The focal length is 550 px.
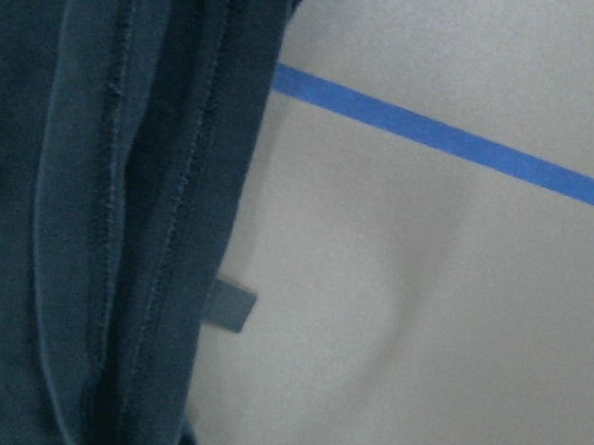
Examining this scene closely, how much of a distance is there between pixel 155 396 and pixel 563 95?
0.612ft

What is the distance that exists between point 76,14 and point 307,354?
143 millimetres

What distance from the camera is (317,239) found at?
0.667 feet

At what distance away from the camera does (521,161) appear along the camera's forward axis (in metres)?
0.207

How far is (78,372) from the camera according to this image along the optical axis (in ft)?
0.624

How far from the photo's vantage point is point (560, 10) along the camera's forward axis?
0.661 ft

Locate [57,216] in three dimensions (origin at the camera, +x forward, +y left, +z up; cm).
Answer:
(18.3, 8.0, 0.2)

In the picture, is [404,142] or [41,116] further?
[404,142]

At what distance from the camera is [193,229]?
18.7 centimetres

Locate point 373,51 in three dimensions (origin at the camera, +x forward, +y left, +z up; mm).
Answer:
(196, -28, 62)

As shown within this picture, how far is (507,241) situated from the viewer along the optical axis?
0.212 meters

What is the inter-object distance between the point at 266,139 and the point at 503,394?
0.139 metres

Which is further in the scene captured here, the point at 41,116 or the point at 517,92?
the point at 517,92

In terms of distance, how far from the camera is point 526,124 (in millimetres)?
206

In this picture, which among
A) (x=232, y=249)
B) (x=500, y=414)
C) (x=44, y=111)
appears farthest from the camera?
(x=500, y=414)

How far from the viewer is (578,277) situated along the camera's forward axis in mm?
218

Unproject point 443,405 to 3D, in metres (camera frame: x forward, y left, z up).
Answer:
(0.218, -0.058, -0.073)

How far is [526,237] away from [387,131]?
0.070 metres

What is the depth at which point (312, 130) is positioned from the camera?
0.647 feet

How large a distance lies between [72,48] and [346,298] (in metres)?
0.129

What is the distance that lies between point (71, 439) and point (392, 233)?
0.441ft

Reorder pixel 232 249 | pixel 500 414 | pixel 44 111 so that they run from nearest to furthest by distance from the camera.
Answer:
1. pixel 44 111
2. pixel 232 249
3. pixel 500 414

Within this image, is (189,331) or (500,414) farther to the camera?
(500,414)
